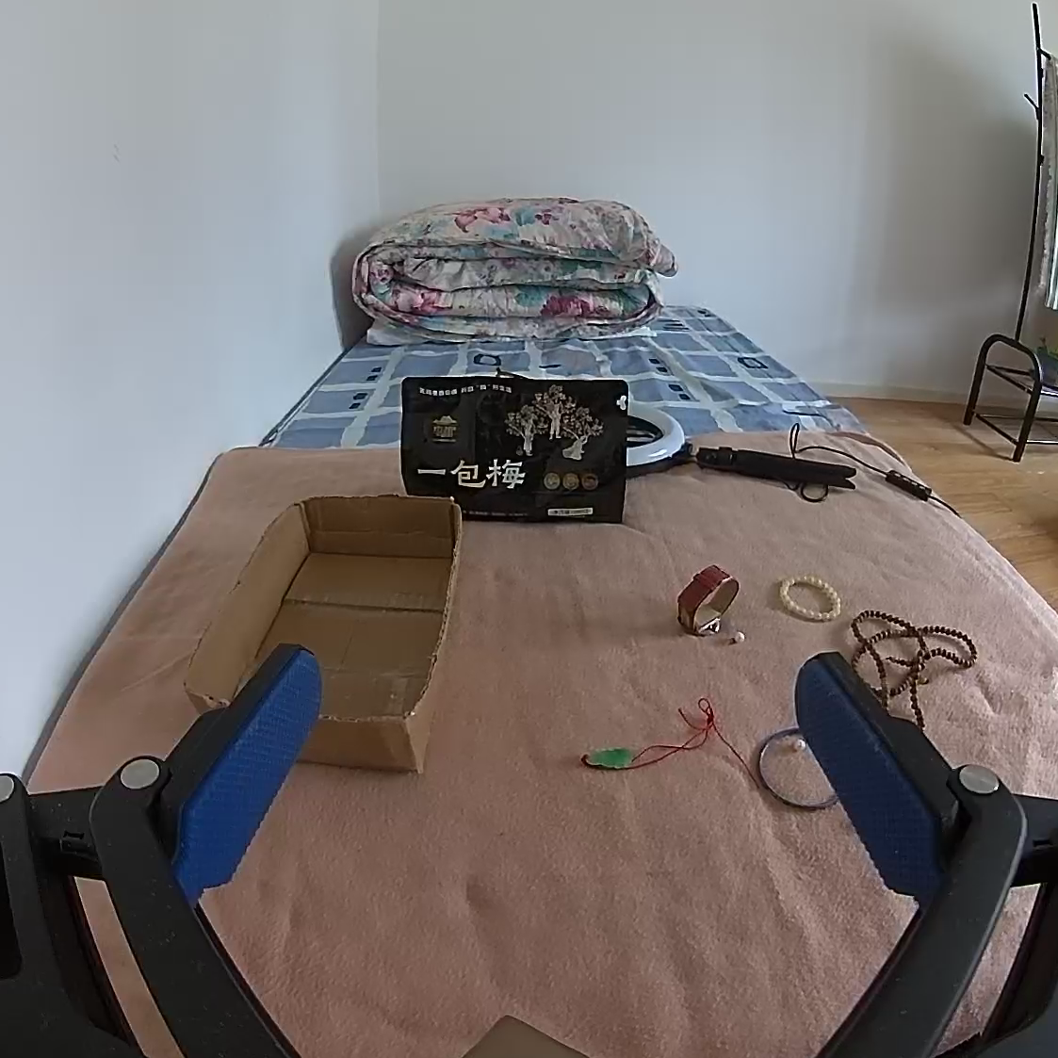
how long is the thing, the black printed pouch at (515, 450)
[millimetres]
236 mm.
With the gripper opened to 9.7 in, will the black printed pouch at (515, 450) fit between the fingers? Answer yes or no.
Yes.
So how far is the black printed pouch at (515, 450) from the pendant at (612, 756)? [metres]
0.335 m.
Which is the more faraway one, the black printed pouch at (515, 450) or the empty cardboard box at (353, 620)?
The black printed pouch.
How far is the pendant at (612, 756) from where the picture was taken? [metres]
0.357 m.
